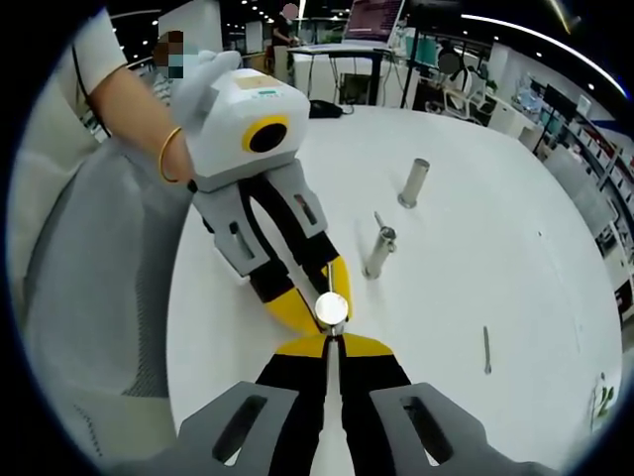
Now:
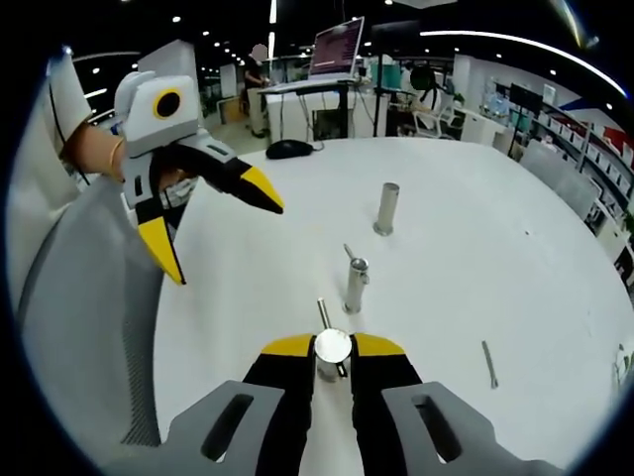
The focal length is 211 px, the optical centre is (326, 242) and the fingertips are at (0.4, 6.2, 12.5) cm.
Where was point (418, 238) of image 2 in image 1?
[439, 216]
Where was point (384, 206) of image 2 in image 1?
[412, 180]
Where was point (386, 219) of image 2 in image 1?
[412, 193]
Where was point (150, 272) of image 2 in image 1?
[168, 219]
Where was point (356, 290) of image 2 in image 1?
[379, 256]
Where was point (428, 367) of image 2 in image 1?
[428, 346]
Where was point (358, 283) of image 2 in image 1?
[383, 250]
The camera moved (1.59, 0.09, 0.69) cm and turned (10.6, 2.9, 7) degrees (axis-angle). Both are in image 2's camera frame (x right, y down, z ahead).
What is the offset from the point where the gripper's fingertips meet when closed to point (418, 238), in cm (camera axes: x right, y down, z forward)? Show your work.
Same point in image 1: (439, 216)
Lens distortion: too large to triangulate
Depth ≈ 25.7 cm
Right of the camera ≈ 12.0 cm
Down from the camera ≈ -0.6 cm
From the fingertips = (right, down, depth) - fingertips = (12.0, -0.6, 25.7) - (0.4, 6.2, 12.5) = (11.6, -6.8, 13.2) cm
Between the fingers? no
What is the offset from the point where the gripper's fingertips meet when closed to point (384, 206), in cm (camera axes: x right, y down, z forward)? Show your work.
Same point in image 1: (412, 180)
Lens distortion: small
Corrected for the turn = (412, 180) rotated by (-10.6, -2.9, -7) degrees = (391, 213)
Parallax in x = 391 - 384 = 7 px, too small to triangulate
Depth ≈ 23.7 cm
Right of the camera ≈ 6.7 cm
Down from the camera ≈ -4.2 cm
From the fingertips = (right, down, depth) - fingertips = (6.7, -4.2, 23.7) - (0.4, 6.2, 12.5) = (6.3, -10.4, 11.2) cm
Between the fingers? no
